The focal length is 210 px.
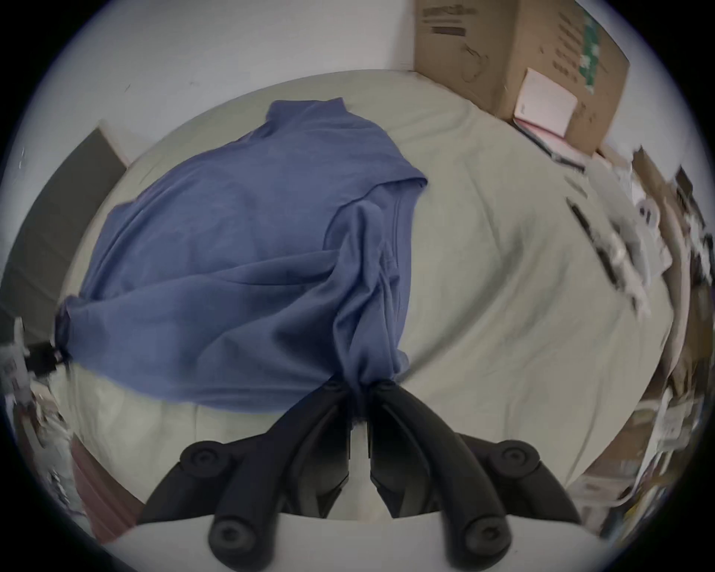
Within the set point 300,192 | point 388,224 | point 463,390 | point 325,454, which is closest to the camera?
point 325,454

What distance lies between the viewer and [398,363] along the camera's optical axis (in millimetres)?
117

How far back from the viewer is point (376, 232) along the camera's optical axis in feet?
0.485

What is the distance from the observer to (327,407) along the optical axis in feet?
0.236

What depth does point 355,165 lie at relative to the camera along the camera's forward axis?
0.199 meters

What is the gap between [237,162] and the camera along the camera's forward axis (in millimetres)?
232

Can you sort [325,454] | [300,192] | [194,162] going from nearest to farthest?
[325,454]
[300,192]
[194,162]

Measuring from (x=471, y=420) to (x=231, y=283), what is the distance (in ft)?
0.615

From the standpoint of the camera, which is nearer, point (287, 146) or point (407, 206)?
point (407, 206)

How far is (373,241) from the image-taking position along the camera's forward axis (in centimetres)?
14.4

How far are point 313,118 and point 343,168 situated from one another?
18.3cm

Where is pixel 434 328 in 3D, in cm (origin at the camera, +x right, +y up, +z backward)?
(4.9, -2.7, -12.9)

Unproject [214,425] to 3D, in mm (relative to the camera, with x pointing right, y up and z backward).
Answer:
(-100, -98, -105)

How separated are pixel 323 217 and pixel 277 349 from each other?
110mm

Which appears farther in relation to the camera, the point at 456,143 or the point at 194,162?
the point at 194,162

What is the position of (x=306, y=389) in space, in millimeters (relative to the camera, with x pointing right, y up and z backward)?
(-30, -60, -112)

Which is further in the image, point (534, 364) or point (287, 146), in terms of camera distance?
point (287, 146)

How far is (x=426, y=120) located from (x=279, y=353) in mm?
375

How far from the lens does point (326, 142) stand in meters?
0.231

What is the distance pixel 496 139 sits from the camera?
244 millimetres

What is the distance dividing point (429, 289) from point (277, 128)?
0.346 meters

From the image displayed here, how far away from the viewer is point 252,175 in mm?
208

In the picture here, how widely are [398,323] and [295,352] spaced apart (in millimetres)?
66
